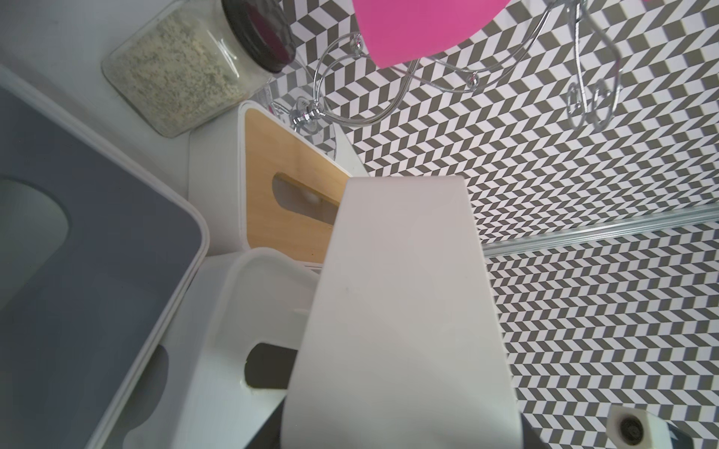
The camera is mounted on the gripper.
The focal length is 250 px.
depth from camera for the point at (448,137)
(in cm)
approx. 49.6 cm
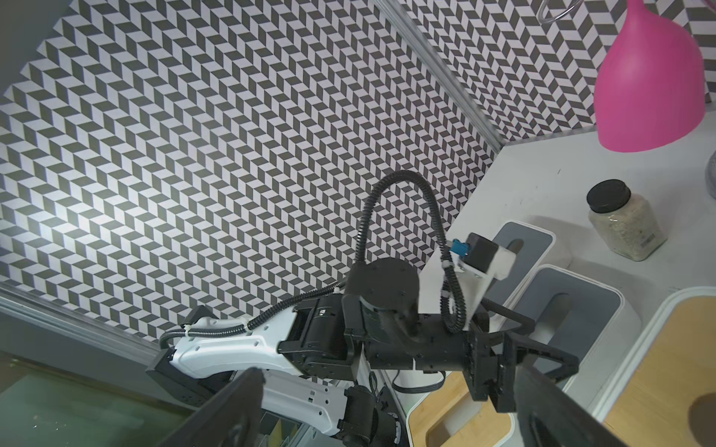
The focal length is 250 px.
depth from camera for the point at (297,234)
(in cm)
approx. 69.1 cm
